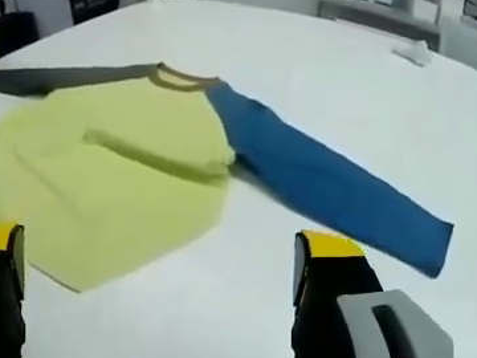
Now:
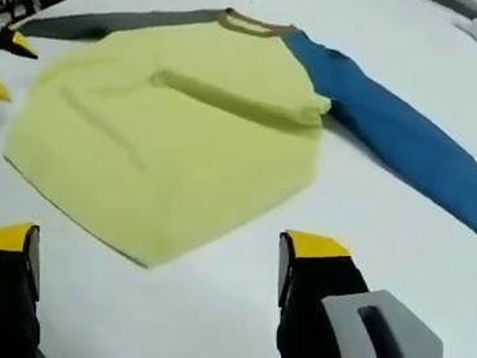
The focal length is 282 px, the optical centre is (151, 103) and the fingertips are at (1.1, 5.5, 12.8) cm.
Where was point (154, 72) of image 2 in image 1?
[87, 131]
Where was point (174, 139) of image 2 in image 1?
[101, 191]
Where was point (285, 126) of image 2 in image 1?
[195, 177]
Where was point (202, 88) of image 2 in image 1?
[126, 146]
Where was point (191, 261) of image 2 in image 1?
[116, 288]
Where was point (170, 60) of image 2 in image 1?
[101, 120]
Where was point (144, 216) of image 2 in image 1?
[76, 253]
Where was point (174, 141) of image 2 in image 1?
[101, 193]
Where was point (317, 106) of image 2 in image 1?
[222, 159]
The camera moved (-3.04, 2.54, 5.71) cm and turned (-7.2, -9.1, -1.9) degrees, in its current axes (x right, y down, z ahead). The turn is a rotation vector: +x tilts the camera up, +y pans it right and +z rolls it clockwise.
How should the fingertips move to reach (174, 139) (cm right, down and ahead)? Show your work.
In image 1: (101, 191)
Lens distortion: too large to triangulate
Depth ≈ 25.6 cm
Right of the camera = (x - centre x) × depth / focal length = (174 - 151) × 25.6 / 282 = 2.1 cm
Down from the camera = (y - centre y) × depth / focal length = (139 - 103) × 25.6 / 282 = 3.3 cm
From the fingertips = (right, down, depth) - fingertips = (2.1, 3.3, 25.6) - (1.1, 5.5, 12.8) = (1.0, -2.2, 12.8) cm
Would closing now pinch that exact spot? no
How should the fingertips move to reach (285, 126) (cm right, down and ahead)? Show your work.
In image 1: (195, 177)
Lens distortion: too large to triangulate
Depth ≈ 24.2 cm
Right of the camera ≈ 12.6 cm
Down from the camera ≈ 2.1 cm
From the fingertips = (right, down, depth) - fingertips = (12.6, 2.1, 24.2) - (1.1, 5.5, 12.8) = (11.5, -3.4, 11.4) cm
Would closing now pinch that exact spot? no
